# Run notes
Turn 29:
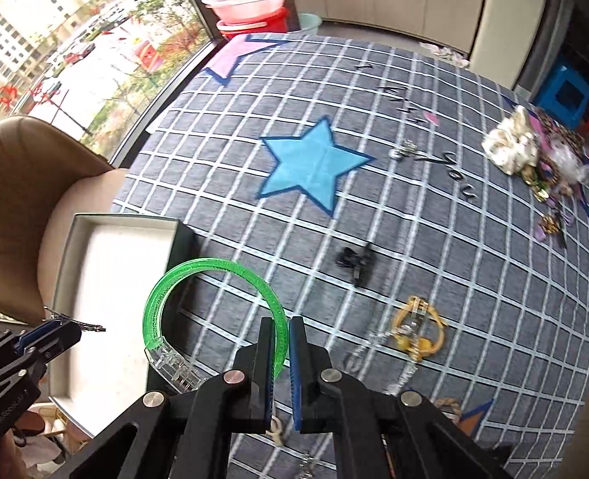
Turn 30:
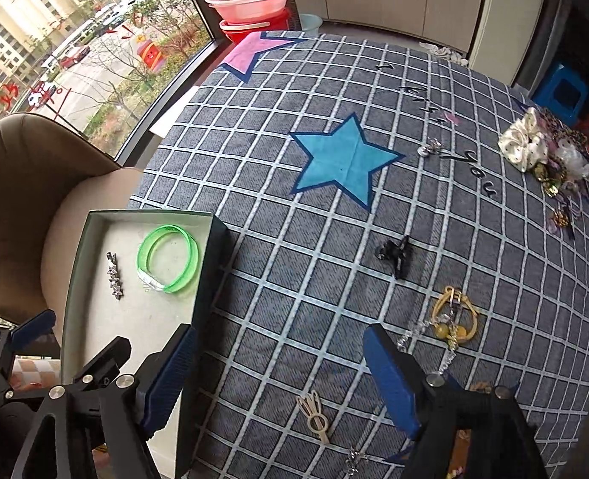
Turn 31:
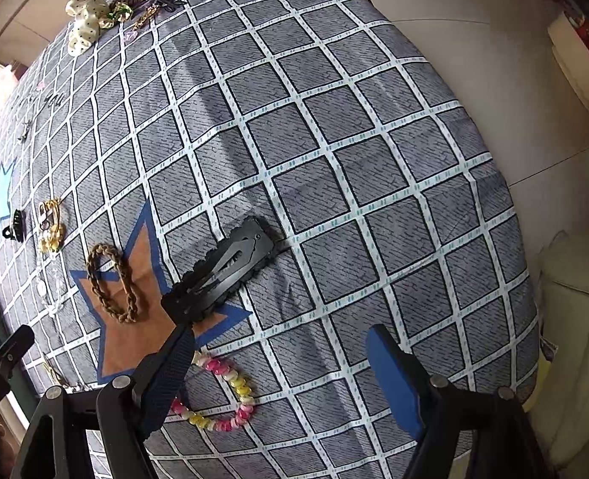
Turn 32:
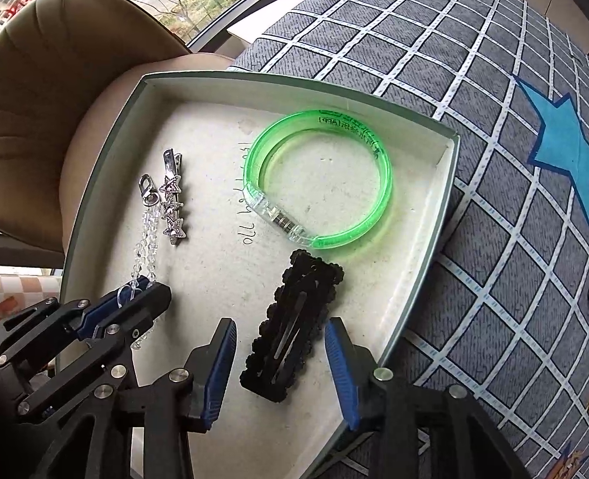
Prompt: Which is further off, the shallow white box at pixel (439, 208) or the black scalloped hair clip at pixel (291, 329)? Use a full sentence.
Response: Of the shallow white box at pixel (439, 208) and the black scalloped hair clip at pixel (291, 329), the one sitting further away is the black scalloped hair clip.

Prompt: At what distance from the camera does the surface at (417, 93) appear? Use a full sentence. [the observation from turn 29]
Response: The surface at (417, 93) sits 302mm from the camera.

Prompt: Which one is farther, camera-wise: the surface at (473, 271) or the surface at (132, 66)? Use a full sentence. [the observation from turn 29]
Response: Depth comparison of the surface at (473, 271) and the surface at (132, 66): the farther is the surface at (132, 66).

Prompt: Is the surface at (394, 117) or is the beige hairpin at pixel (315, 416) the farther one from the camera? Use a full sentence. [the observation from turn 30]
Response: Seen from the camera, of the surface at (394, 117) and the beige hairpin at pixel (315, 416) the further one is the surface at (394, 117).

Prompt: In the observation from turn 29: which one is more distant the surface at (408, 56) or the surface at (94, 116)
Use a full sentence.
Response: Out of the surface at (408, 56) and the surface at (94, 116), the one further from the camera is the surface at (94, 116).

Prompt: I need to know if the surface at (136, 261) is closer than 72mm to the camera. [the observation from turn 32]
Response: No.

